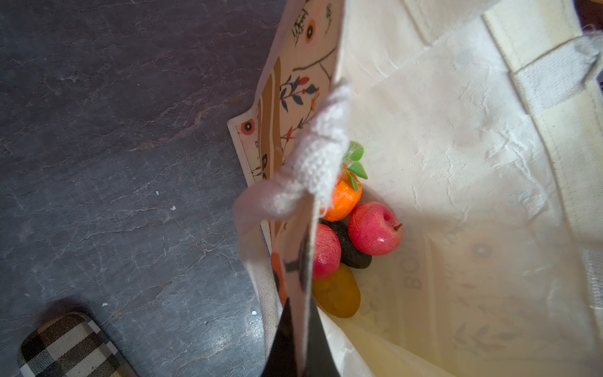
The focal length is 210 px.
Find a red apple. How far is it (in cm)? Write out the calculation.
Position in the image: (373, 226)
Edge pixels: (356, 248), (392, 212)
Span in the image = sqrt((392 - 356)^2 + (248 - 212)^2) = 51 px
Actual span ≈ 5.9 cm
Depth = focal length * actual span / span in the image = 210 * 5.9 / 51 = 24.3 cm
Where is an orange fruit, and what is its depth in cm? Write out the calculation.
Position in the image: (346, 198)
Edge pixels: (335, 220), (351, 184)
Span in the image = sqrt((351 - 335)^2 + (220 - 184)^2) = 39 px
Actual span ≈ 4.8 cm
Depth = focal length * actual span / span in the image = 210 * 4.8 / 39 = 25.8 cm
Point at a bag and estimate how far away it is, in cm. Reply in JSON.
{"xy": [476, 123], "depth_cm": 22.4}
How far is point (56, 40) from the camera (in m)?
0.289
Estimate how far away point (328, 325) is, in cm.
12.6
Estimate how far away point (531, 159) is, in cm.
20.2
